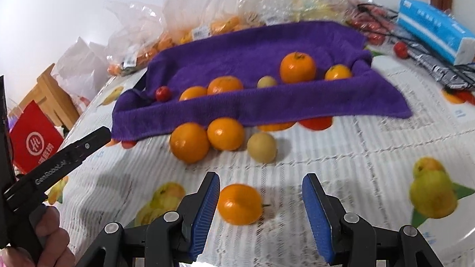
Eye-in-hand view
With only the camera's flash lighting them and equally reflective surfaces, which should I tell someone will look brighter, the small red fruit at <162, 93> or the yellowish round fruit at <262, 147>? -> the yellowish round fruit
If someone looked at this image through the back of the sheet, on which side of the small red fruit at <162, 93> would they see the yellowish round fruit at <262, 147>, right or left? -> left
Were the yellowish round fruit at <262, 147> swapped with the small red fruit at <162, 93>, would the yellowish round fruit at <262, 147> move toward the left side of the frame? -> yes
